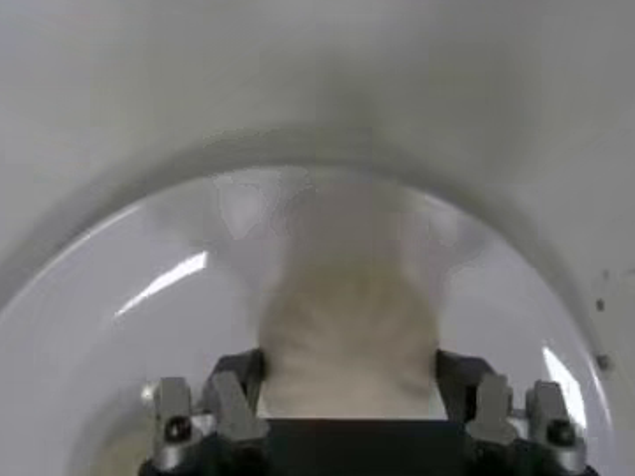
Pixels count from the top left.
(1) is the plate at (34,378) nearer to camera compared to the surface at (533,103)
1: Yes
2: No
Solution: 1
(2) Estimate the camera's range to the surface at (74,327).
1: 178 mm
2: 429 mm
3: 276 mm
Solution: 3
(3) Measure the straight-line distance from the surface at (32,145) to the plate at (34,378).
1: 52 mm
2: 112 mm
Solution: 2
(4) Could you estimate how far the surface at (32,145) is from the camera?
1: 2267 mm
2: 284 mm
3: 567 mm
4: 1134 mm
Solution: 2
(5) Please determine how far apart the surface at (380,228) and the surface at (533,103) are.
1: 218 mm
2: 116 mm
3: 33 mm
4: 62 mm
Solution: 2
